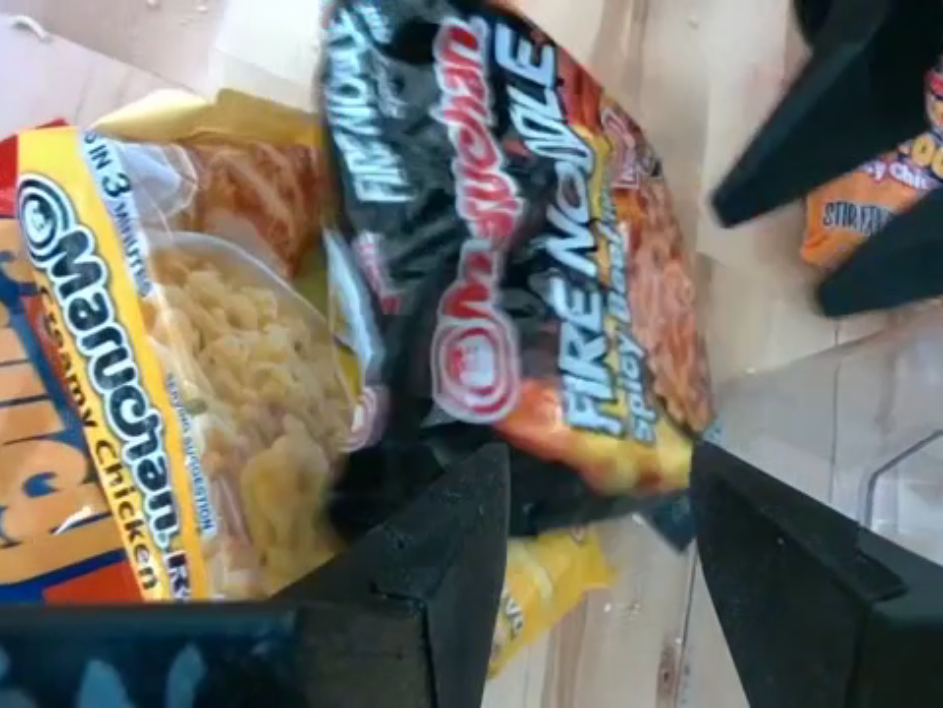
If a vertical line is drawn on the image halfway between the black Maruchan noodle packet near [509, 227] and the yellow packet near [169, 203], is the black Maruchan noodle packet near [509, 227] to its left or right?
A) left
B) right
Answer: B
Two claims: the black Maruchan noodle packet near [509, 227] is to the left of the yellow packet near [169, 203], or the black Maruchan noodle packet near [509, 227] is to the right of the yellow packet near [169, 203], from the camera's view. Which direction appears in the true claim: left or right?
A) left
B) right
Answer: B
